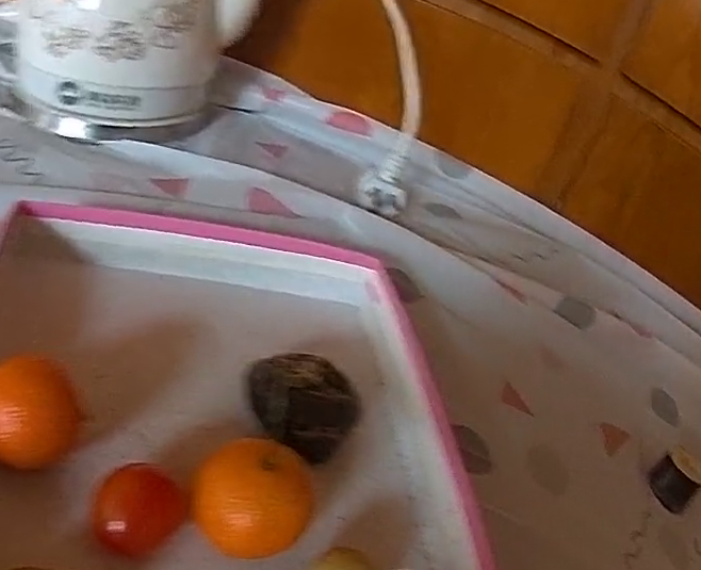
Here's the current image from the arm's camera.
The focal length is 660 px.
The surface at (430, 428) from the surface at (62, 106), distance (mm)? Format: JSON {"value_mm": 323}
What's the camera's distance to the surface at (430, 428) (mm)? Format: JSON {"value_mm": 265}
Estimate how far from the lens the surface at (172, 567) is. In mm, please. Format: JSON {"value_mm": 192}
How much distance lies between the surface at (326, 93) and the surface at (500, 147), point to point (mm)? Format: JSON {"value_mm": 152}
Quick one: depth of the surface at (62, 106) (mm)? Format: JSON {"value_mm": 407}
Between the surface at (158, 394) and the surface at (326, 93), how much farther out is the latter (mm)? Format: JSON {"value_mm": 298}
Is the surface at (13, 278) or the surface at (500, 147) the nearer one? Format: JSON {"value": "surface at (13, 278)"}
